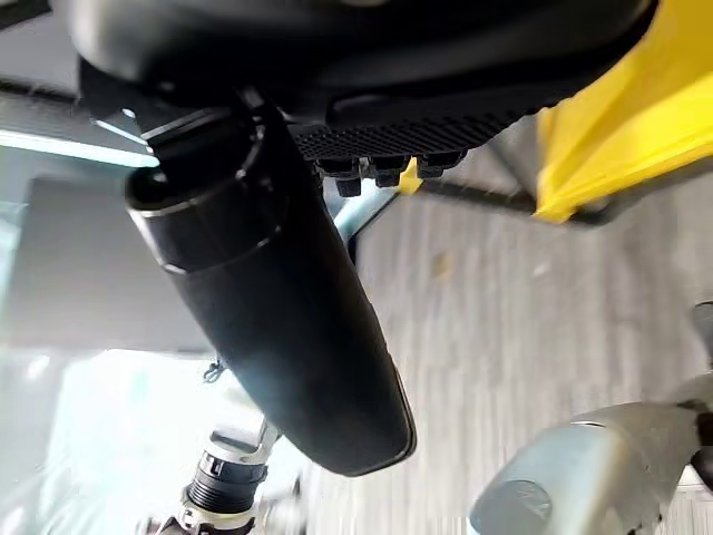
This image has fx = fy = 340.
> How far away does the surface at (x=172, y=268) sit from the point where this was shot? Give it in inches.
Around 2.5 in.
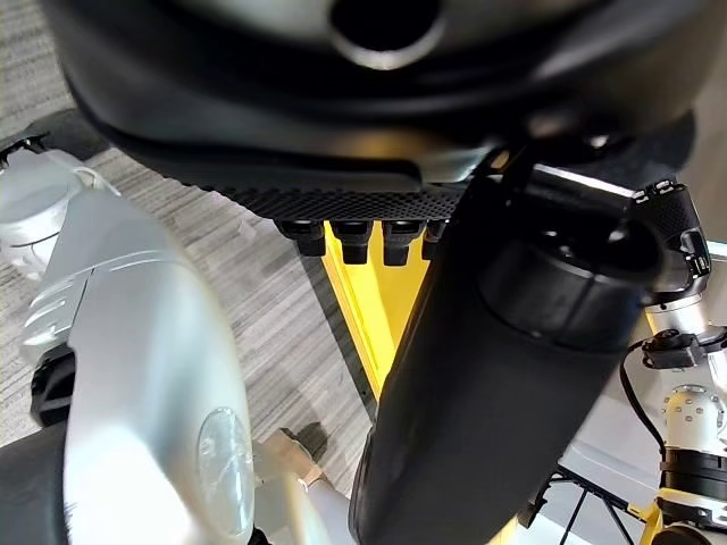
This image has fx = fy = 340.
> How far away does the surface at (x=339, y=388) sit from the point where this was shot? Give it in inches.
Around 44.2 in.
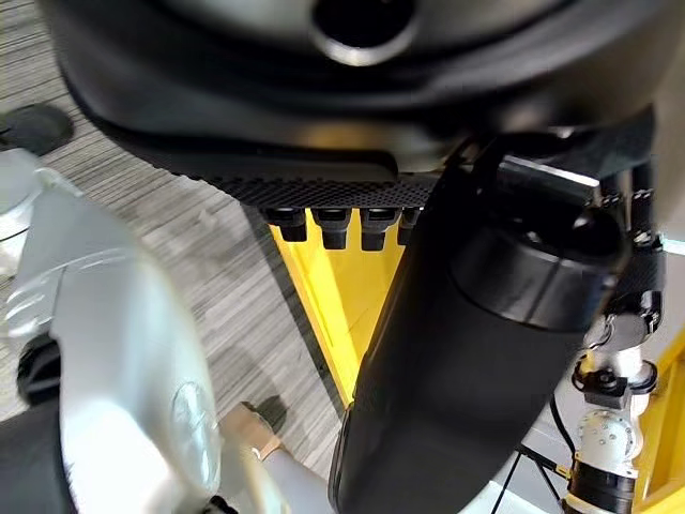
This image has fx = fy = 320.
> How far away does the surface at (x=583, y=171) sit from the point where this was shot? Give it in inches.
Around 2.1 in.
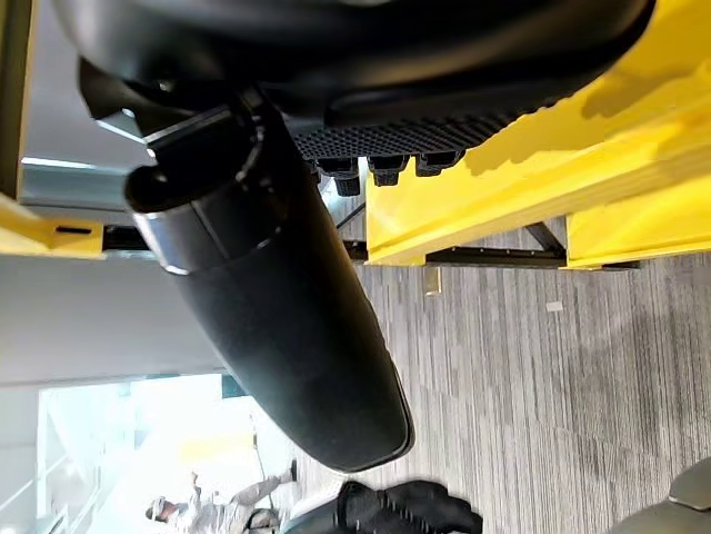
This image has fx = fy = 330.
> How far away does the surface at (x=643, y=219) sit from the point where this was shot? Give it in inches.
Around 19.5 in.
